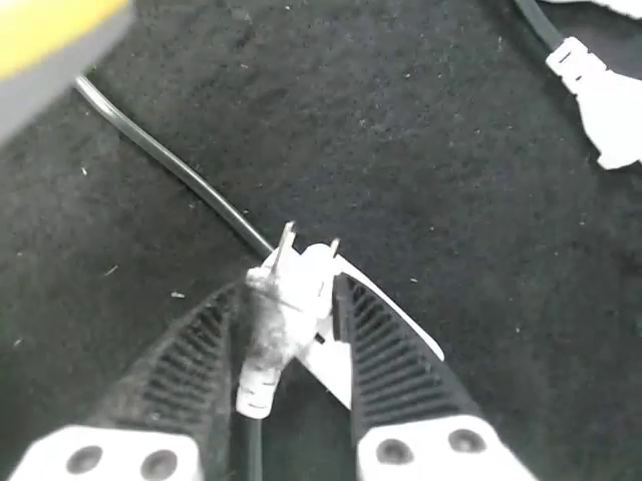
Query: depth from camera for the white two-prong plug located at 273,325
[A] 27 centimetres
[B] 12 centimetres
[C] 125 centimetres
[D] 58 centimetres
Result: B
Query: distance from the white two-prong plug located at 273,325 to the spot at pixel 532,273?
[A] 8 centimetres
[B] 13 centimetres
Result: A
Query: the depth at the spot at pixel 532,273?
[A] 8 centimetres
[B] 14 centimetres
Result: B
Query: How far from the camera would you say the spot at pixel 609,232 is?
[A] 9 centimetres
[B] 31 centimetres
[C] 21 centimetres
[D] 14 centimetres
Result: D
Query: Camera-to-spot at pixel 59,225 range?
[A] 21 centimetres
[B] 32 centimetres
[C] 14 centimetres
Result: C
